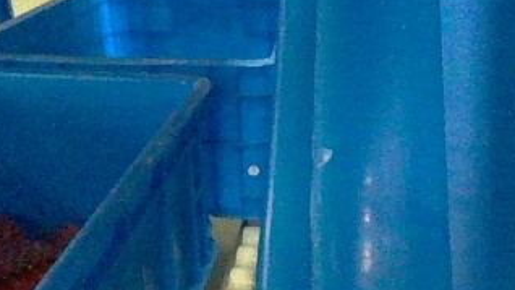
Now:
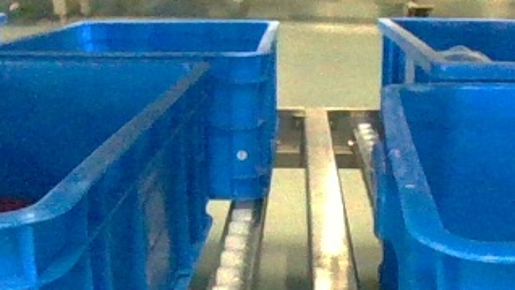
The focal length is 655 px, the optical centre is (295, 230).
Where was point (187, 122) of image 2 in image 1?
[175, 171]
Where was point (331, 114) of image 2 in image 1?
hidden
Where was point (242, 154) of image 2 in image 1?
[254, 170]
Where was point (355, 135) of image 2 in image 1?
hidden
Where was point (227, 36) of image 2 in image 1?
out of view
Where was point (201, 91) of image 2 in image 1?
[197, 122]
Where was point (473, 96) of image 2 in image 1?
out of view
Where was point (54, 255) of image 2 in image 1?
out of view
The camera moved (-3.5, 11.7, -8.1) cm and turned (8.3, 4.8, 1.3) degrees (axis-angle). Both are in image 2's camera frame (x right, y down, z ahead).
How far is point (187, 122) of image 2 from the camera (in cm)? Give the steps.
In image 1: (175, 171)
Lens distortion: small
Without the rotation = (175, 171) rotated by (-8.3, -4.8, -1.3) degrees = (117, 269)
Parallax in y = 269 - 122 = 147 px
Pixels from centre = 269 - 230 = 39 px
Depth = (focal length * move down - pixels from centre * move ahead) / parallax = (655 * 11.7 - 39 * (-8.1)) / 147 = (7663.5 - (-315.9)) / 147 = 7979.4 / 147 = 54.3 cm
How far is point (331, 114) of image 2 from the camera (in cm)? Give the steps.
In image 1: hidden, so can't triangulate
Depth by eye ~ 110.6 cm
